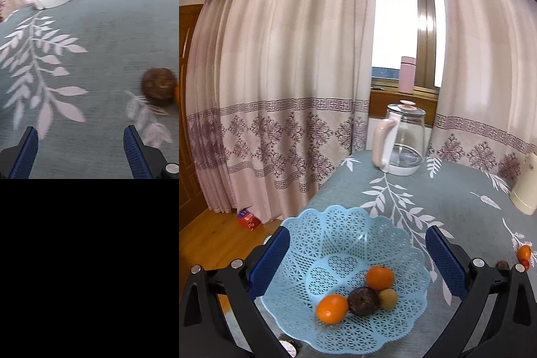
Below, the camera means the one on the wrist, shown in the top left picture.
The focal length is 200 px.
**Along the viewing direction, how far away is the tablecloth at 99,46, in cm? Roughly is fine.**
Around 29 centimeters

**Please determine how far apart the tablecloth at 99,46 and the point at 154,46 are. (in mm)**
Around 82 millimeters

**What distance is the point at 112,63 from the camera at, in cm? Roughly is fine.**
Around 26 centimeters

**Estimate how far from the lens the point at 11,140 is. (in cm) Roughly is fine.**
Around 22 centimeters

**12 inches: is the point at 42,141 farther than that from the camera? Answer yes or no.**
No

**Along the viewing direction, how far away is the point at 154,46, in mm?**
Around 254 millimeters

